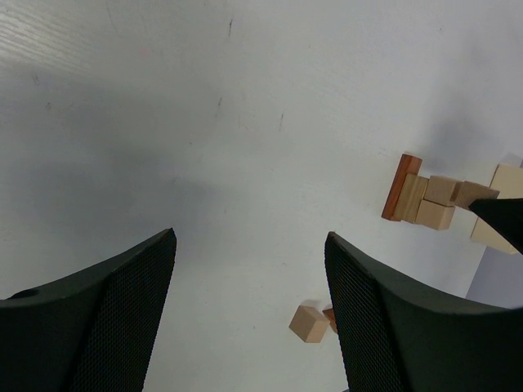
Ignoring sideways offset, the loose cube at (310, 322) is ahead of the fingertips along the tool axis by 1.6 inches.
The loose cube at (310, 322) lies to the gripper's right.
